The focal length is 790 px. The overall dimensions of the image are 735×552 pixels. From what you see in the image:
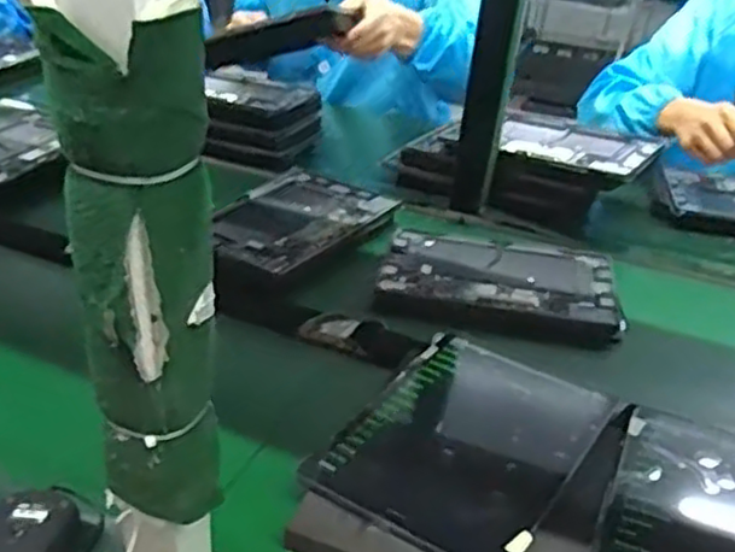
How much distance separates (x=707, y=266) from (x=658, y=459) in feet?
1.554

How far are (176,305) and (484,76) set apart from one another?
691 millimetres

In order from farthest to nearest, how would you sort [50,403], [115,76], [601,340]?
[601,340]
[50,403]
[115,76]

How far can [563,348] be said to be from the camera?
85.1cm

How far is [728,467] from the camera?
62.8cm

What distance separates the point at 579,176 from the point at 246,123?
0.466 m

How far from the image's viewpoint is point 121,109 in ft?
1.079

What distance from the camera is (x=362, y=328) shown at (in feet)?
2.610

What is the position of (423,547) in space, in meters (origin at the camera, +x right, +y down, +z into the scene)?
(0.037, 0.183, 0.523)

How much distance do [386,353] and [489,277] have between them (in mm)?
155

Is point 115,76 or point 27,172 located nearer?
point 115,76

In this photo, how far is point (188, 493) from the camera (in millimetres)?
442

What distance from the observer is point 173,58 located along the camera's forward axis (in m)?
0.328

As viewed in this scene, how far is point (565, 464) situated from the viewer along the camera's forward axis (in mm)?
615

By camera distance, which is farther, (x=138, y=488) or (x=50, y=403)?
(x=50, y=403)

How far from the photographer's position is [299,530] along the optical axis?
1.752 ft

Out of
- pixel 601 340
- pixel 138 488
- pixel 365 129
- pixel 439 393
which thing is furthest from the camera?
pixel 365 129

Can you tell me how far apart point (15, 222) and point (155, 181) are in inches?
26.94

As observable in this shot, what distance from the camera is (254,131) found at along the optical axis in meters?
1.169

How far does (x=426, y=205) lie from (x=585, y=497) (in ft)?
1.809

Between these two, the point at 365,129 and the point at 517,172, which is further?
the point at 365,129

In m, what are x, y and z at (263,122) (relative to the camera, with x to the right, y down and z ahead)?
(-0.153, -0.220, 1.171)

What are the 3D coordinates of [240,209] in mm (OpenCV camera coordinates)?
(-161, -83, 1003)
